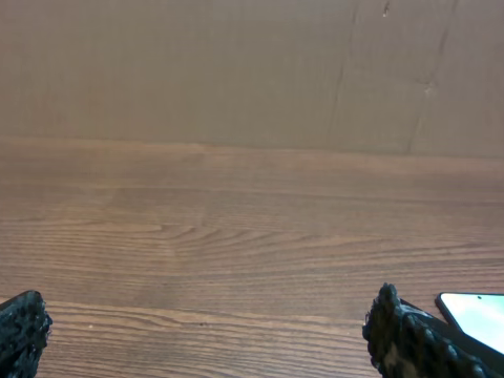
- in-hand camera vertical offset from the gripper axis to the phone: Down by 6 inches
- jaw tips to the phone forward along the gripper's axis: 6 inches
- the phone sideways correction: Right by 10 inches
